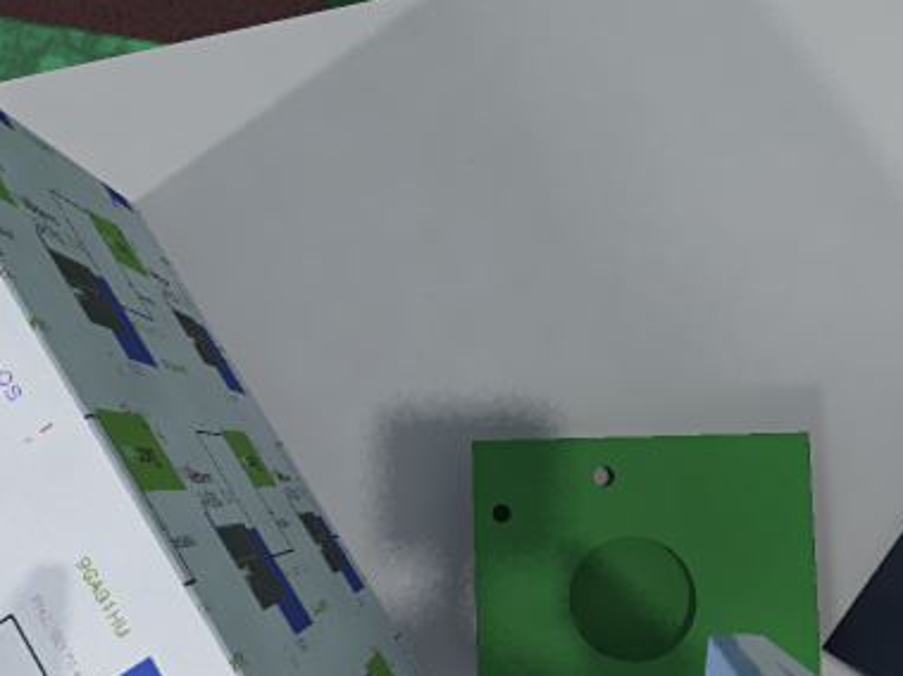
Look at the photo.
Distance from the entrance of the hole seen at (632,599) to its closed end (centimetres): 1.2cm
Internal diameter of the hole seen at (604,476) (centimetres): 0.6cm
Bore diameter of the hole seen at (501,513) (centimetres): 0.6cm
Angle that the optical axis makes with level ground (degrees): 80°
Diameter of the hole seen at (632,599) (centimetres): 3.6cm
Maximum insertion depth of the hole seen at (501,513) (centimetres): 0.8cm
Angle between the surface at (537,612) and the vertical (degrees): 90°
